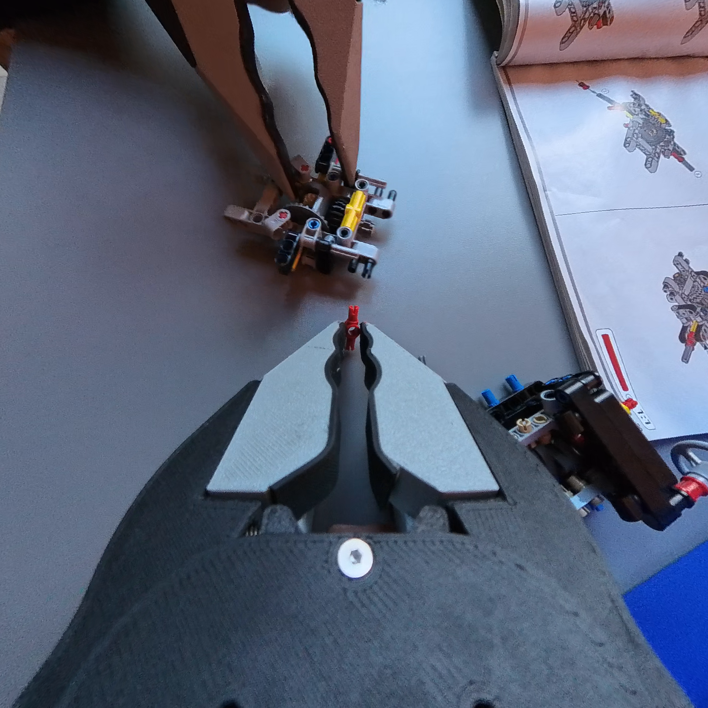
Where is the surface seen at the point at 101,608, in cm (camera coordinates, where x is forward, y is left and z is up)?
(4.7, 4.0, -4.0)

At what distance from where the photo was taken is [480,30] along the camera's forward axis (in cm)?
22.5

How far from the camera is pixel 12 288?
0.163m

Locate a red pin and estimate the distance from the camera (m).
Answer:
(351, 328), 0.150 m

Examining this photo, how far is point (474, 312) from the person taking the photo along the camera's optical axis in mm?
170

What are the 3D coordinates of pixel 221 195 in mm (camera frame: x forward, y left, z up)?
(182, 81, 97)

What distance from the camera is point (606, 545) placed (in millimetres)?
142

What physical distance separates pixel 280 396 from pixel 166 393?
97 millimetres

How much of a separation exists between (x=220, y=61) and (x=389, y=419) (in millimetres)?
163

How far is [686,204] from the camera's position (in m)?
0.186

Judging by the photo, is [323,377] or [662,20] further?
[662,20]

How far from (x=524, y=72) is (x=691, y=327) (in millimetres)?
201

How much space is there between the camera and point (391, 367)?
103mm

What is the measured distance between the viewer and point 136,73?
203 mm

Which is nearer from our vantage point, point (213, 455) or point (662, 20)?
point (213, 455)

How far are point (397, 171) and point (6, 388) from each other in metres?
0.248

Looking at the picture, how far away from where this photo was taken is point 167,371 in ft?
0.509

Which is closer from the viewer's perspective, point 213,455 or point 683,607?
point 213,455
